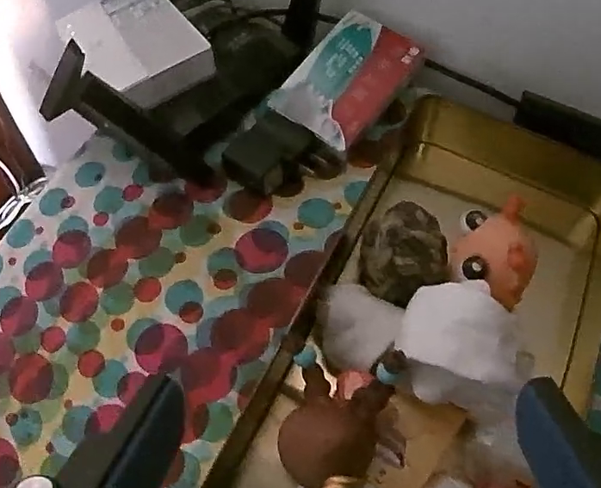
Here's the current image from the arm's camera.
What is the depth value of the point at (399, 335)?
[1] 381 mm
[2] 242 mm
2
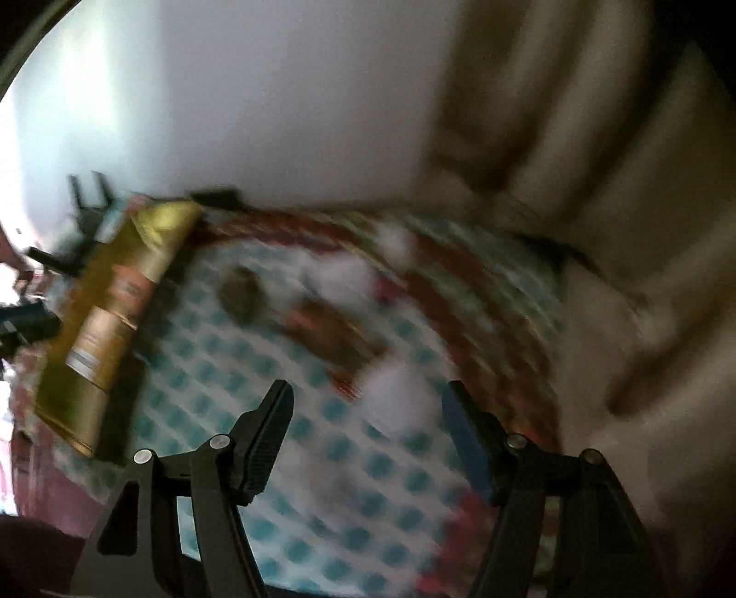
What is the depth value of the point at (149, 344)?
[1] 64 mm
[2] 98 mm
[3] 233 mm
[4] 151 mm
3
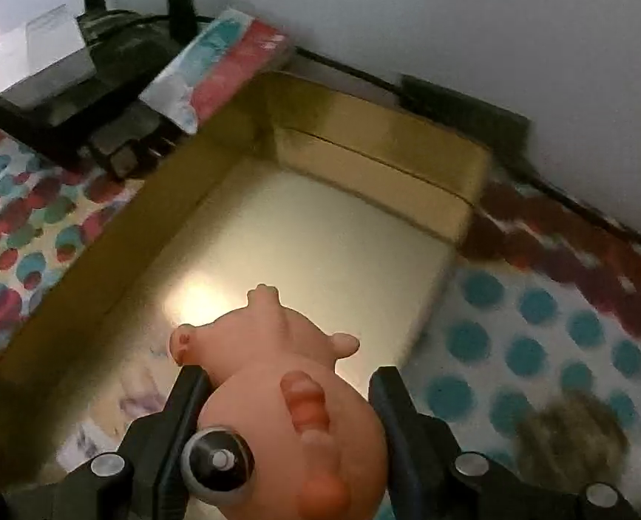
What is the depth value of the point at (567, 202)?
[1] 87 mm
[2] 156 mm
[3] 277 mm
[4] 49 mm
3
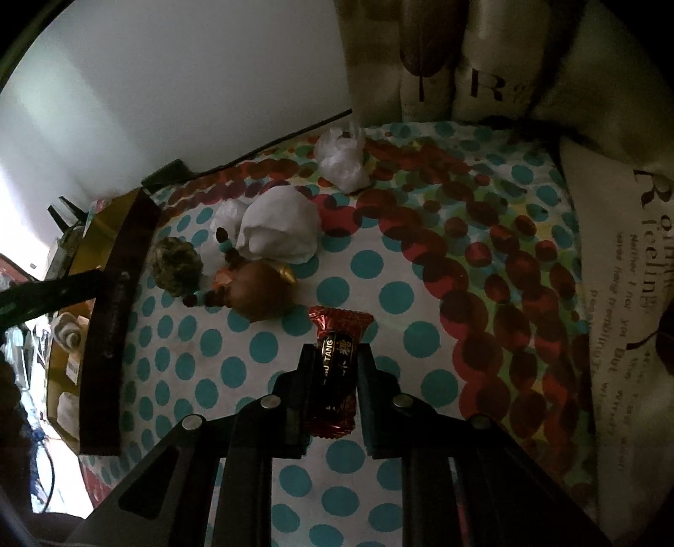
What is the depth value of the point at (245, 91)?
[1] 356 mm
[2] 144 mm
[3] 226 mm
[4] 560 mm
3
